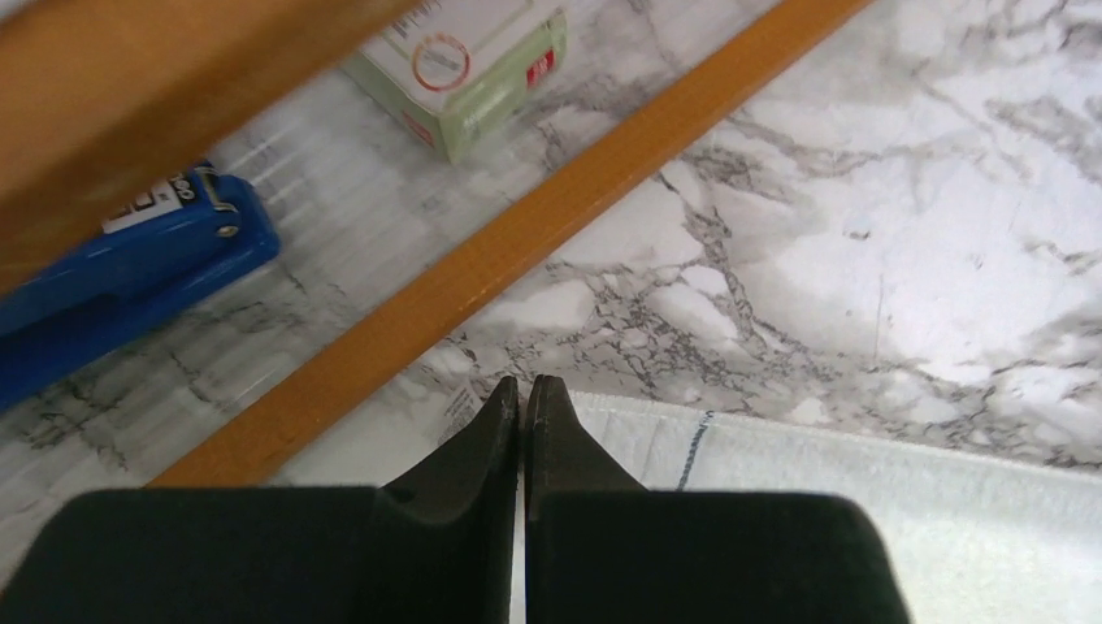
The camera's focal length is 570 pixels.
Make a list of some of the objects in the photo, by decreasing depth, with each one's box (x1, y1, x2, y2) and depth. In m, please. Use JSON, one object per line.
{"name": "green and white box", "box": [344, 0, 567, 162], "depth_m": 0.167}
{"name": "blue stapler", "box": [0, 161, 279, 410], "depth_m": 0.166}
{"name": "wooden rack", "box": [0, 0, 871, 486], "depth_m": 0.048}

